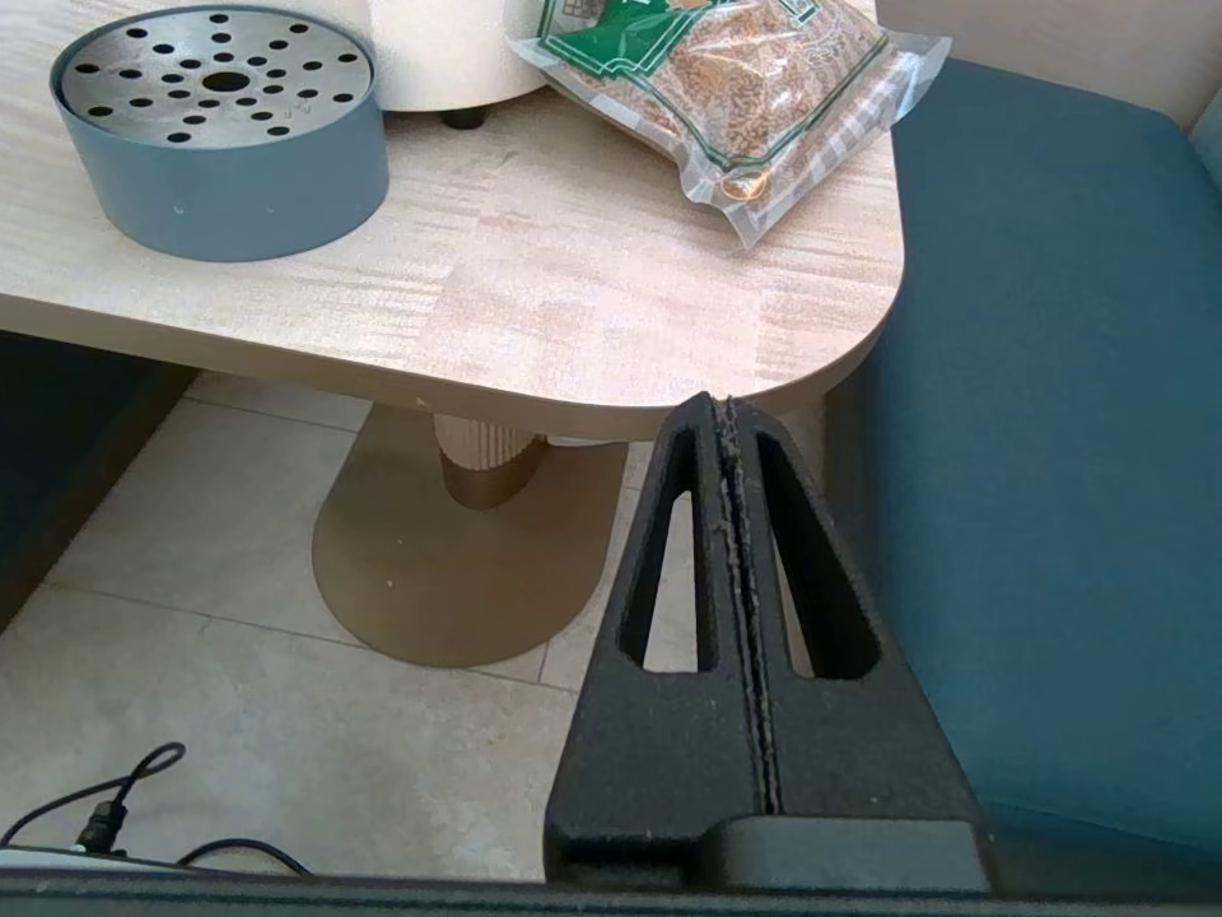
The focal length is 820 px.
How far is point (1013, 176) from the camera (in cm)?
104.2
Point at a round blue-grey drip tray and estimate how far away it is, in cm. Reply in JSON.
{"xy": [218, 110], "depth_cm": 31.6}
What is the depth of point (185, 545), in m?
1.040
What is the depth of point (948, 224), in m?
0.956
